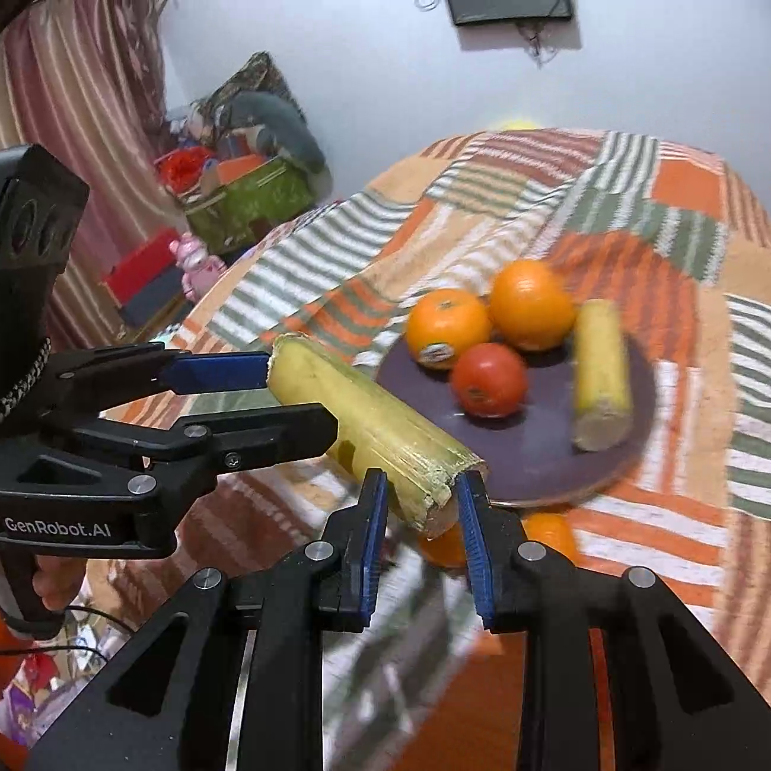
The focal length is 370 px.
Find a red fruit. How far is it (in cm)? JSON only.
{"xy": [490, 380], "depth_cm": 20.3}
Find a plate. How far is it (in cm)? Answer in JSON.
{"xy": [522, 451], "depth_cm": 20.7}
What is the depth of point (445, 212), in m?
0.434
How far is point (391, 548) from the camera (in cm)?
18.3
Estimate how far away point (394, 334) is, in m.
0.296
